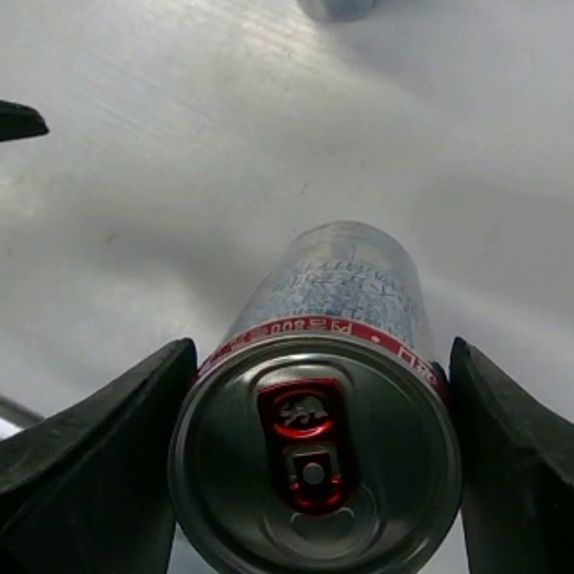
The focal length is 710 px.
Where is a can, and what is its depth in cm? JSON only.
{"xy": [314, 452], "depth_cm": 12.3}
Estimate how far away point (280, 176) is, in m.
0.371
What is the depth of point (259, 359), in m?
0.121
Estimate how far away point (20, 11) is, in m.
0.373
